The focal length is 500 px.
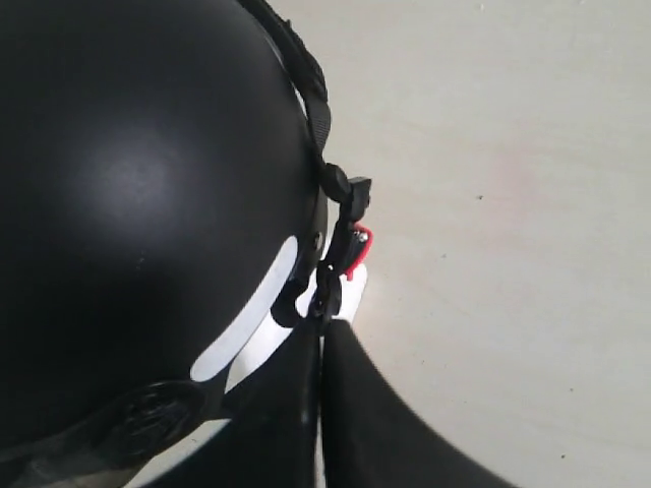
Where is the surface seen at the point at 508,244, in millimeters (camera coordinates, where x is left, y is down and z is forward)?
(-164, 20, 448)

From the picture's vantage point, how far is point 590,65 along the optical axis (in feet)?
1.544

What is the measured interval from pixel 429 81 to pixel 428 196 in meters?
0.126

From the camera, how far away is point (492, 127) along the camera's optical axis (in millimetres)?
484

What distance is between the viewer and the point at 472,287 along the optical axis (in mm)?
447

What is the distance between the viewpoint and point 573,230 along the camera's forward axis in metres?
0.434

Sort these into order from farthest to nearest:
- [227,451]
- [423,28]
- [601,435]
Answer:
[423,28] > [601,435] > [227,451]

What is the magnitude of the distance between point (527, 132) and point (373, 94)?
0.161 metres

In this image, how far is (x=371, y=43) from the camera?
0.557m

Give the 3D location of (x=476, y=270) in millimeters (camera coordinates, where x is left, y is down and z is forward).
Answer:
(-137, 43, 450)

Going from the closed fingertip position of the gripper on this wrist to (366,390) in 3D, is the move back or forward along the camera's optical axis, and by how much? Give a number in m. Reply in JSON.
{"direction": "back", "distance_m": 0.035}

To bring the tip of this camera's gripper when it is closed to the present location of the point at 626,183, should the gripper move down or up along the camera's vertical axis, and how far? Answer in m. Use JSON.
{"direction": "up", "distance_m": 0.065}

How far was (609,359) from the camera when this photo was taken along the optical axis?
39.8 centimetres

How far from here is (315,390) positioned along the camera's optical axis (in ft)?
0.299

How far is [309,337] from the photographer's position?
4.12 inches

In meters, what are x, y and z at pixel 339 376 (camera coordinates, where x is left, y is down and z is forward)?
(-0.003, 0.028, 0.091)

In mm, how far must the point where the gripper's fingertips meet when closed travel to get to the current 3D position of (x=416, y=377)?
346

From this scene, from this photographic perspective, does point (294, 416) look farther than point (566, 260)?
No

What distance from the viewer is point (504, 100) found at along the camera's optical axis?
0.488m

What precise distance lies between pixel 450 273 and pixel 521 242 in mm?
67

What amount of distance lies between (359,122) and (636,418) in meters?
0.356

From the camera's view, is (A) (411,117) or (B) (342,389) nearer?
(B) (342,389)

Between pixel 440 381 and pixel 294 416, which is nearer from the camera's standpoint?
pixel 294 416

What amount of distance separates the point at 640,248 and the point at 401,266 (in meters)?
0.196

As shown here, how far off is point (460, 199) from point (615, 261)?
13.6 cm

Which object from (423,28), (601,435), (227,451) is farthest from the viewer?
(423,28)

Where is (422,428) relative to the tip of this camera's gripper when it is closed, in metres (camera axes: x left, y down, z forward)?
(-0.015, -0.001, -0.046)
